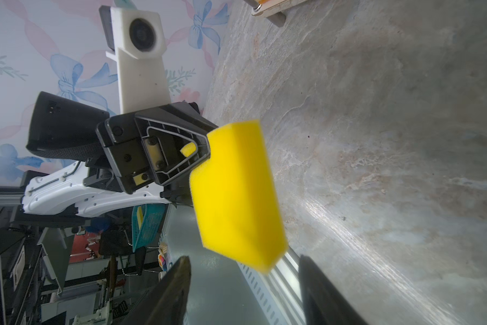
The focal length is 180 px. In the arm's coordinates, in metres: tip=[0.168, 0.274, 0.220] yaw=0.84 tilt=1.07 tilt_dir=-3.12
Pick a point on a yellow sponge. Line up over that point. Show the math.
Yellow sponge: pixel (233, 192)
Where the gripper would land: (270, 259)
Error right in the image ≈ -0.016 m
Error up in the image ≈ 0.037 m
Image right, in the arm's axes = (cos(yaw), sin(yaw)) = (cos(0.84), sin(0.84)) = (0.667, 0.745)
Image up, in the arm's axes = (-sin(yaw), cos(yaw)) = (-0.745, 0.667)
Move = error right * image right + error up * image up = -0.016 * (0.667, 0.745) + 0.037 * (-0.745, 0.667) = (-0.038, 0.013) m
Goal = tip + move = (0.168, 0.274) + (-0.038, 0.013) = (0.130, 0.287) m
Distance to move = sqrt((-0.038)^2 + 0.013^2) = 0.040 m
Lined up already (within 0.02 m)? 0.040 >= 0.02, so no
